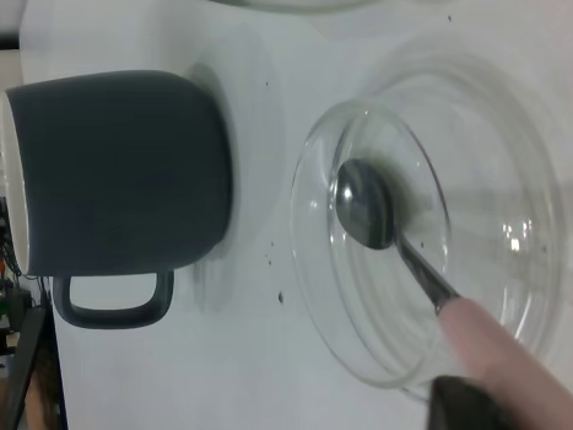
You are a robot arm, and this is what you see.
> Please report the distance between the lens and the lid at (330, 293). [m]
0.259 m
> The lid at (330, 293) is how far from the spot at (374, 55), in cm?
8.3 cm
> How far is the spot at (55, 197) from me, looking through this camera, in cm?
28.8 cm
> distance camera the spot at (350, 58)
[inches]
9.2 in
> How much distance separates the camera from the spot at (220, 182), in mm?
321 mm
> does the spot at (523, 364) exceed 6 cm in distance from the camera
Yep
